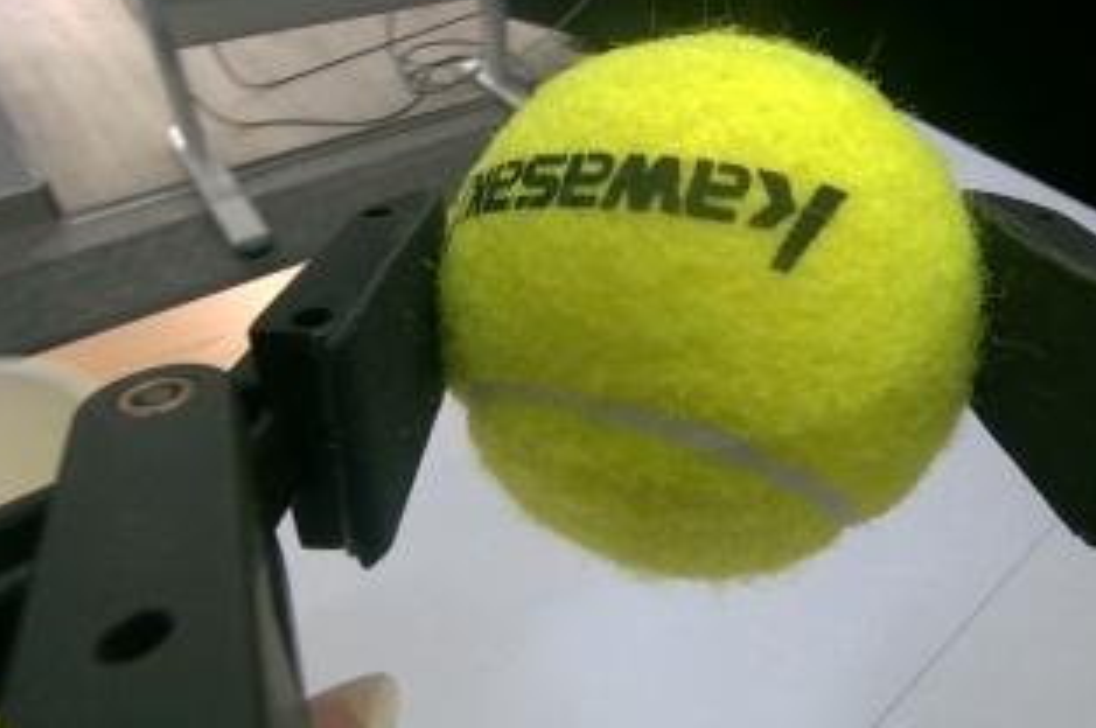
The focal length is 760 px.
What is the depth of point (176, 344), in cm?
40.4
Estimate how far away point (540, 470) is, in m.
0.087
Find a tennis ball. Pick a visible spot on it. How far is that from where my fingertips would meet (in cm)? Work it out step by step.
Where the fingertips would meet: at (684, 275), depth ≈ 10.8 cm
Tennis ball: at (709, 264), depth ≈ 7.8 cm
Ahead = object depth − fingertip depth = 7.8 − 10.8 = -3.0 cm
Right of the fingertips ≈ 0.1 cm
Down from the fingertips ≈ 0.0 cm
Total distance = √(ahead² + right² + down²) = √((-3.0)² + 0.1² + 0.0²) = 3.0 cm
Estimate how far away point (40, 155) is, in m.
1.667
